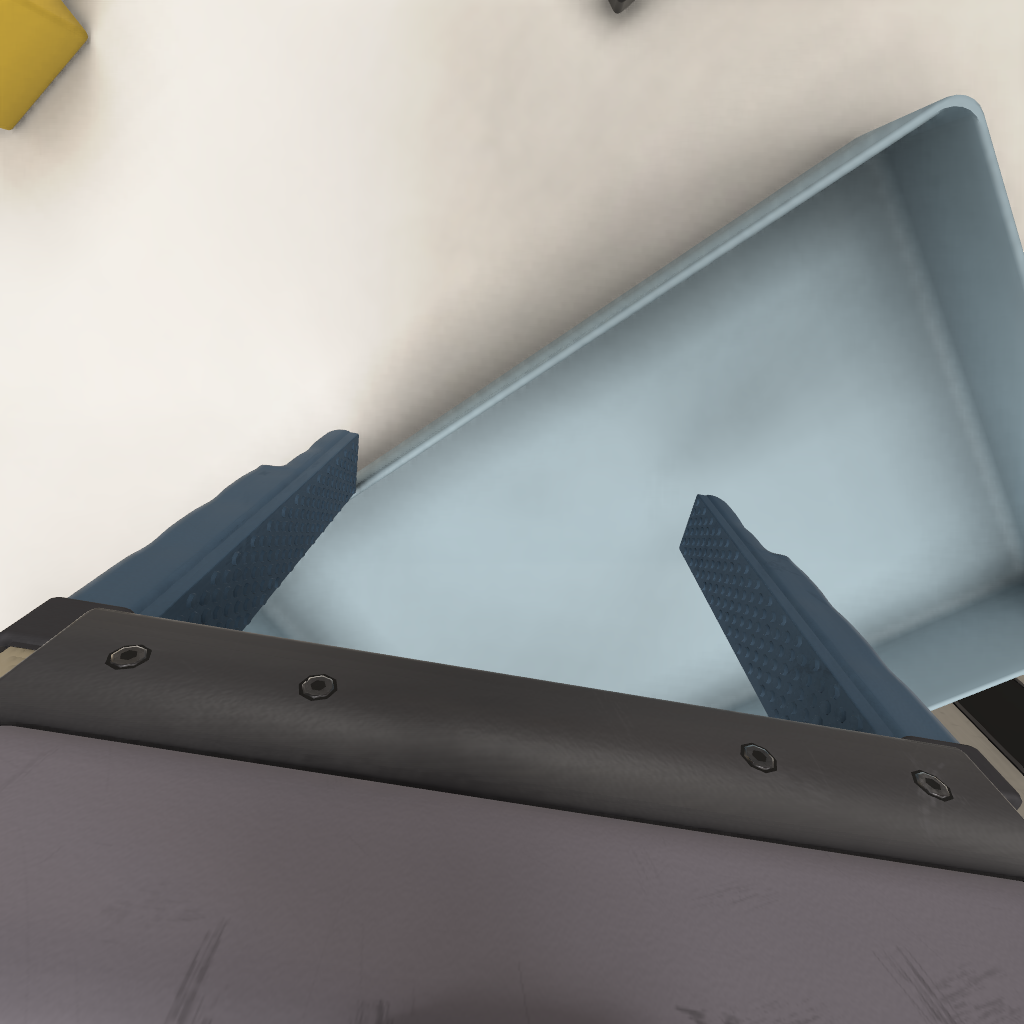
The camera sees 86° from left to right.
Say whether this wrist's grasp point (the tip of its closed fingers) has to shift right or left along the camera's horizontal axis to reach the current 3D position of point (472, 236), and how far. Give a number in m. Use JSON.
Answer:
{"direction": "left", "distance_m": 0.021}

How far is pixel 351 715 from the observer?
0.219 feet

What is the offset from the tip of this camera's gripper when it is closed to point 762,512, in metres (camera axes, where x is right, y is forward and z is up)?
(0.113, 0.048, -0.008)

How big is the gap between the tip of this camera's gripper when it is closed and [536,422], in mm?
49

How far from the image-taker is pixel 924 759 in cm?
7.7

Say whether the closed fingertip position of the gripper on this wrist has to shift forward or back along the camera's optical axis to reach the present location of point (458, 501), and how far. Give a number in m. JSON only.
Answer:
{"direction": "forward", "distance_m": 0.053}

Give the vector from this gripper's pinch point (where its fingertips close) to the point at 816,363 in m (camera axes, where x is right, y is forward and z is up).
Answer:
(0.124, 0.021, 0.055)

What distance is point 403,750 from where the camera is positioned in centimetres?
6.3

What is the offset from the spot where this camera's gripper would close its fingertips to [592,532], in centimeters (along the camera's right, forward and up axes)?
(3.4, 5.6, -1.7)

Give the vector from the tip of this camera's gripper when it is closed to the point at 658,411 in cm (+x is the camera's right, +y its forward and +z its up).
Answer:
(6.0, 3.2, 3.7)

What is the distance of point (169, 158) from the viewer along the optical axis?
8.30 inches

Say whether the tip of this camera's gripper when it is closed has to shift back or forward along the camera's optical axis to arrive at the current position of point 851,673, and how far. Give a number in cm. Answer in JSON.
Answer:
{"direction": "back", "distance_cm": 9.6}

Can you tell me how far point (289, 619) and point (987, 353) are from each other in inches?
13.07

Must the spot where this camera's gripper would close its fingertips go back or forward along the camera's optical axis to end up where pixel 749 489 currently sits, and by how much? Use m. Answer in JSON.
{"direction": "forward", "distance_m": 0.044}

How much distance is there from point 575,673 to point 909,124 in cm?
25.7

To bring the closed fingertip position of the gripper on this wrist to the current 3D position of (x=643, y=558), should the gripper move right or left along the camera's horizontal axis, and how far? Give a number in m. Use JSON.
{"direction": "right", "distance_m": 0.060}

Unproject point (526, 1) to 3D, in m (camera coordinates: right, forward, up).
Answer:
(0.005, 0.188, 0.176)

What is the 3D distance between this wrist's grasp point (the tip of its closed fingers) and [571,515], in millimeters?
59

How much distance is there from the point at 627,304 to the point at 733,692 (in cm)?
21.9

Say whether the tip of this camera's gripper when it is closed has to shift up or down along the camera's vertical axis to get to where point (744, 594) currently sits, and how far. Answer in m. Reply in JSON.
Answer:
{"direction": "down", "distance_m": 0.031}
